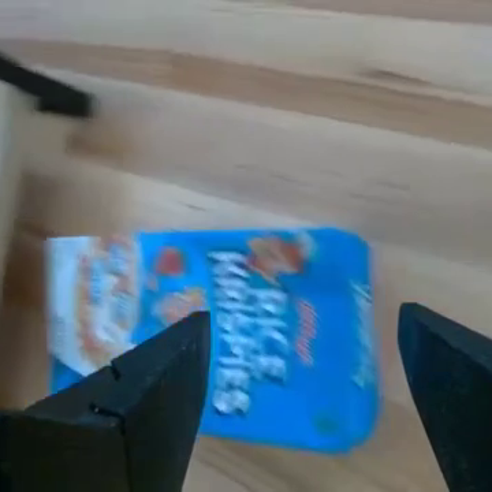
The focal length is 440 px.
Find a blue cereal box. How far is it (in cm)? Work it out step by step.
Location: (279, 280)
Edges: (210, 232), (214, 435)
Size in the image = √((214 − 210)² + (435 − 232)²) = 203 px
Physical size ≈ 7.3 cm
Distance = focal length × physical size ÷ size in the image = 440 × 7.3 ÷ 203 = 15.8 cm
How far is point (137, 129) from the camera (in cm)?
22.2
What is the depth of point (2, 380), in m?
0.252
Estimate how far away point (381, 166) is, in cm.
18.0
